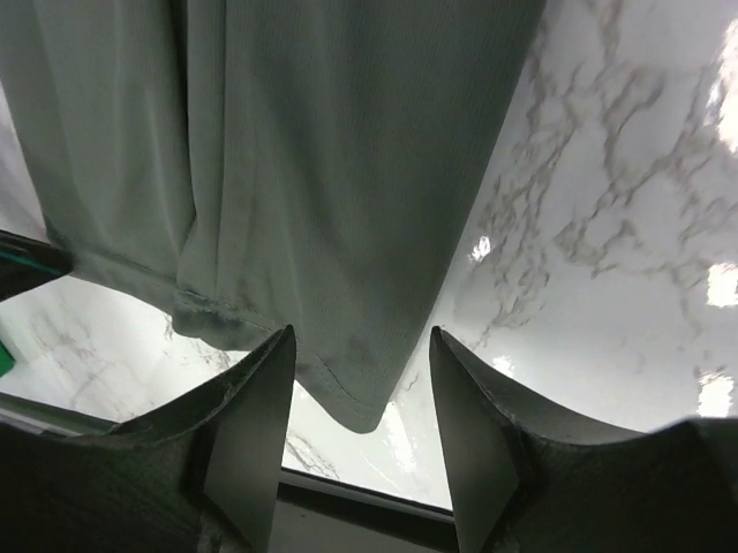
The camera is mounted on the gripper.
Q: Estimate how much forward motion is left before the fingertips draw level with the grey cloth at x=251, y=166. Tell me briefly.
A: It's 56 mm.
